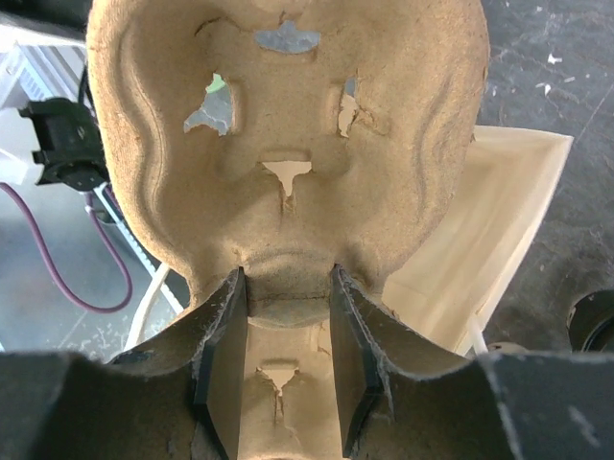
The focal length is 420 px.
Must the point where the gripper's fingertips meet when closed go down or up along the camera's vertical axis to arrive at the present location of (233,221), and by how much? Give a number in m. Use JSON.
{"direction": "up", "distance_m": 0.020}

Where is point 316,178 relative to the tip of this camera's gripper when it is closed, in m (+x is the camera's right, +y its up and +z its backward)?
(0.010, 0.037, -0.010)

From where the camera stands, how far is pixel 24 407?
3.0 centimetres

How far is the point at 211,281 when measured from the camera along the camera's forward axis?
142mm

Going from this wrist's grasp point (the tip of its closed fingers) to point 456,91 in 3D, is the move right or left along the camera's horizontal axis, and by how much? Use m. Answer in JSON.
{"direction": "right", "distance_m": 0.045}

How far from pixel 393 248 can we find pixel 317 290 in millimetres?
32

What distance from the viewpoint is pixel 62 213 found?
1.975ft

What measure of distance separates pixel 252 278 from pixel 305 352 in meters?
0.049

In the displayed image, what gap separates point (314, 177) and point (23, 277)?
670mm

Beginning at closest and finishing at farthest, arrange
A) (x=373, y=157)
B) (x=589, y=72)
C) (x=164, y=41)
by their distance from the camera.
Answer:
1. (x=164, y=41)
2. (x=373, y=157)
3. (x=589, y=72)

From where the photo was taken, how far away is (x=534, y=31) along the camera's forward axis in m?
0.370

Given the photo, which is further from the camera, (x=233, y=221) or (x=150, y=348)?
(x=233, y=221)

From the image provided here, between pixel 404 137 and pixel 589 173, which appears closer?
pixel 404 137

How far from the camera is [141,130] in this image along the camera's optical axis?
0.109 metres

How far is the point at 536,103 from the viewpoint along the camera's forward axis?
0.373 metres

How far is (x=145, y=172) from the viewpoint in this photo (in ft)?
0.378

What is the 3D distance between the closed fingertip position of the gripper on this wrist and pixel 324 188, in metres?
0.037

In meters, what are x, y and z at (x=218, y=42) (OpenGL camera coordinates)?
(-0.028, 0.059, -0.129)

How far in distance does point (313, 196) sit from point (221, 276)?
0.147ft

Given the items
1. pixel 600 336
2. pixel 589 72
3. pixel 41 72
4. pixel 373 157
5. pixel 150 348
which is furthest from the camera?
pixel 41 72

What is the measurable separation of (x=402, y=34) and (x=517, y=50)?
325 millimetres

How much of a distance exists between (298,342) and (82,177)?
14.77 inches

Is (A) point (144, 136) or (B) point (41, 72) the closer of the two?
(A) point (144, 136)

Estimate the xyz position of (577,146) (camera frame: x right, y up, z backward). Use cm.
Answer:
(23.4, 7.3, -36.4)

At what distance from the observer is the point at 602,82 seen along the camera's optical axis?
13.95 inches

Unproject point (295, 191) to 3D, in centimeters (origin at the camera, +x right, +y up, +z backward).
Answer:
(-0.4, 1.5, -15.7)

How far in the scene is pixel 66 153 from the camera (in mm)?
404
